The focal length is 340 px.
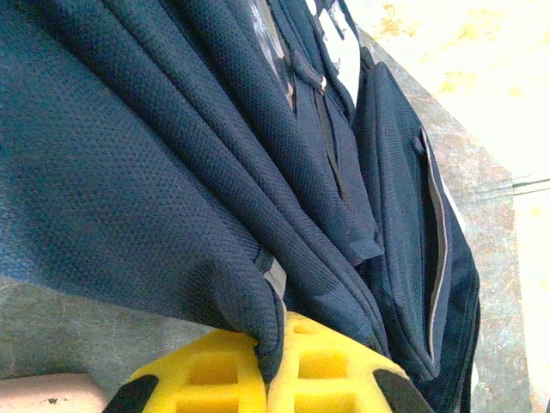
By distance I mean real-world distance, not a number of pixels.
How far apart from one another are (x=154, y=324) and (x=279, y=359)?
16.4 cm

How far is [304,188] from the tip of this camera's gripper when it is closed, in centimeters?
5.1

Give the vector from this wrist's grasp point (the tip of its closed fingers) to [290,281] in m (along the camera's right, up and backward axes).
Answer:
(0.005, 0.012, -0.012)

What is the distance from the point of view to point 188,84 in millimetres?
85

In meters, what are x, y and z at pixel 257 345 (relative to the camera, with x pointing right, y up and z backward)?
(-0.003, -0.029, -0.072)

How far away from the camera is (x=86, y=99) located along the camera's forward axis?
69 mm

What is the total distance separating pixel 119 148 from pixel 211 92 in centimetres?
3.3

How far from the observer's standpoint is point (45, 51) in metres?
0.067

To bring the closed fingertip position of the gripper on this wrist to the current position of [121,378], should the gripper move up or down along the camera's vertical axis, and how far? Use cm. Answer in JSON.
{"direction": "down", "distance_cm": 6.2}

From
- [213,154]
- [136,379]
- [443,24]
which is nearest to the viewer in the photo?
[136,379]

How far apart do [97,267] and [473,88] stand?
568 mm

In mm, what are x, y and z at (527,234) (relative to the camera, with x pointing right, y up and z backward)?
(519, -55, -677)

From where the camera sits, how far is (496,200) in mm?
598

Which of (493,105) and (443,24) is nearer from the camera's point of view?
(443,24)

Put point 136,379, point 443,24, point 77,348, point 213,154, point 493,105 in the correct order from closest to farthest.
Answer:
point 136,379
point 213,154
point 77,348
point 443,24
point 493,105

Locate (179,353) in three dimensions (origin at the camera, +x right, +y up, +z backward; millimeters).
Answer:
(-19, -31, -71)

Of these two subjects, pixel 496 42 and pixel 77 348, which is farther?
pixel 496 42

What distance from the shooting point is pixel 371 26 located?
42.1 cm

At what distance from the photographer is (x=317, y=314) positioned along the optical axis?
11.1cm

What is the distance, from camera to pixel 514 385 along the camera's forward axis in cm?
51.2

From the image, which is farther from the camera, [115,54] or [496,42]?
[496,42]

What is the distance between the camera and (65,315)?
0.179 metres

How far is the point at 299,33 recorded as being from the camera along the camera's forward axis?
0.193 m

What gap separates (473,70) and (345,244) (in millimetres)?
459

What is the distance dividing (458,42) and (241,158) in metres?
0.456

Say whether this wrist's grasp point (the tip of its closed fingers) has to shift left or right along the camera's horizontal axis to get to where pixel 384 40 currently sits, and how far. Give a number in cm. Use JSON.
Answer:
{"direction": "right", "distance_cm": 14.7}
